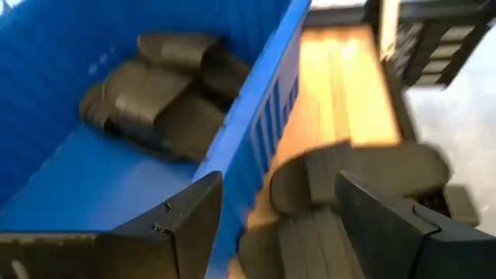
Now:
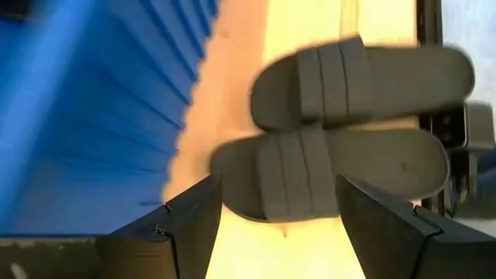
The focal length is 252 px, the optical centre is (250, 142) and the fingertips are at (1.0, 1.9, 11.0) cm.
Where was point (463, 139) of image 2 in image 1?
[449, 214]
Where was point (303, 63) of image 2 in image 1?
[309, 160]
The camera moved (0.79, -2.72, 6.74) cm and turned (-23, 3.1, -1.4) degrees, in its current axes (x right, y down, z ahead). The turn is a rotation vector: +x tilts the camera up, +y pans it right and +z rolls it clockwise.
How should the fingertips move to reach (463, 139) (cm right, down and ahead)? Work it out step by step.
Same point in image 1: (449, 214)
Lens distortion: small
With the camera's turn undone = (449, 214) rotated by (23, -3.1, 1.4) degrees = (421, 114)
Shift in x = 421 - 463 = -42 px
Pixels from centre = 421 - 250 = 171 px
Depth = (focal length * move right - pixels from centre * move ahead) / shift = (252 * 0.79 - 171 * 6.74) / (-42) = (199.08 - 1152.54) / (-42) = -953.46 / (-42) = 22.7 cm
Right of the camera: about 19.5 cm
Down from the camera: about -0.2 cm
Offset = (right, down, depth) - fingertips = (19.5, -0.2, 22.7) - (1.0, 1.9, 11.0) = (18.5, -2.1, 11.7) cm
Would closing now pinch that exact spot? no
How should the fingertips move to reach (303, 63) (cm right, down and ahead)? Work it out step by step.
Same point in image 1: (309, 160)
Lens distortion: small
With the camera's turn undone = (309, 160) rotated by (23, -3.1, 1.4) degrees = (298, 57)
Shift in y = 57 - 63 = -6 px, too small to triangulate
Estimated depth: about 26.1 cm
Right of the camera = (x - centre x) * depth / focal length = (303 - 250) * 26.1 / 252 = 5.5 cm
Down from the camera = (y - centre y) * depth / focal length = (63 - 142) * 26.1 / 252 = -8.2 cm
Offset = (right, down, depth) - fingertips = (5.5, -8.2, 26.1) - (1.0, 1.9, 11.0) = (4.5, -10.1, 15.1) cm
Would closing now pinch that exact spot? no
